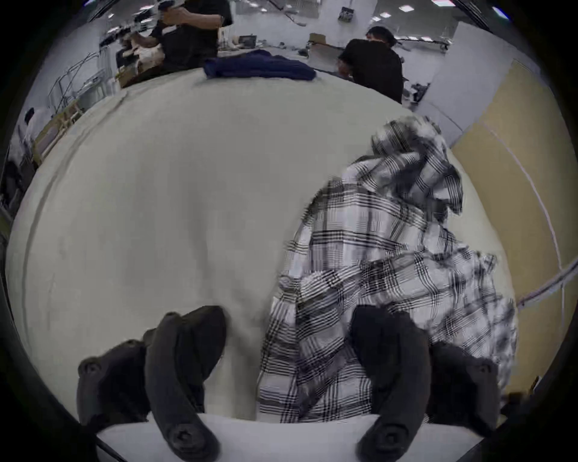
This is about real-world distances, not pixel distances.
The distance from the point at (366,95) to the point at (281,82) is 0.325 m.
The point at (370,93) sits 0.488 m from the camera.
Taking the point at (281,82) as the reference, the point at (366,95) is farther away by 0.098 m.
